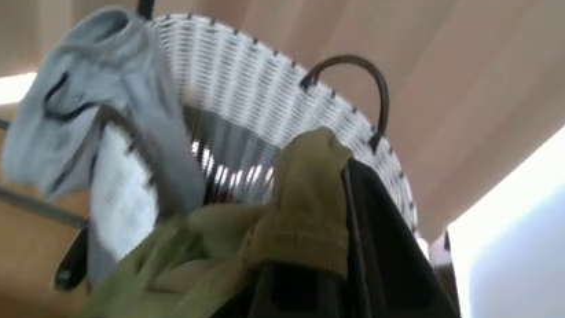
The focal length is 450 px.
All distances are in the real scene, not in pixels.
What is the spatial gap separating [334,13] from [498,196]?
52.9 centimetres

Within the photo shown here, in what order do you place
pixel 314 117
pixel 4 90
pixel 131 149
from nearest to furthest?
pixel 131 149, pixel 314 117, pixel 4 90

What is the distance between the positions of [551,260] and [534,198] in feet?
0.428

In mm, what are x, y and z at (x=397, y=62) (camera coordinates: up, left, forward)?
(180, -220, 846)

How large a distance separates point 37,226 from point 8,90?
0.331 meters

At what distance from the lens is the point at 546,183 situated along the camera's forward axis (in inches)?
33.12

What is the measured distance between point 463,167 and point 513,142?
0.374 feet

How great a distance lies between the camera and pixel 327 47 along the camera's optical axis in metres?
0.861

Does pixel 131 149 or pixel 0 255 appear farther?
pixel 0 255

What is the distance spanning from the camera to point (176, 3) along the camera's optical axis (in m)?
0.840

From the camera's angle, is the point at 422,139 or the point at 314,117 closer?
the point at 314,117

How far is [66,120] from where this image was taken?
17.62 inches

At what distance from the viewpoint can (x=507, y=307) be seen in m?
0.849

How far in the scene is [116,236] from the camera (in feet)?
1.507

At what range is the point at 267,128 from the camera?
70.1cm

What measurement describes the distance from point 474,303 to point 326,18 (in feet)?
2.208

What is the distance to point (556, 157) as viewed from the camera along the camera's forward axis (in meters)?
0.836

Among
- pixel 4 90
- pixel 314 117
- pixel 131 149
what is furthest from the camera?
pixel 4 90

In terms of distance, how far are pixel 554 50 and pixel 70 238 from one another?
893mm

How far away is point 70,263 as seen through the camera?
67.5cm

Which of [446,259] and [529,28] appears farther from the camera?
[446,259]

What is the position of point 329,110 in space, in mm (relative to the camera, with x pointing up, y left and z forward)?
(66, -67, 629)

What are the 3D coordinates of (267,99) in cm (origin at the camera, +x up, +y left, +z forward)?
(8.7, 2.1, 67.9)
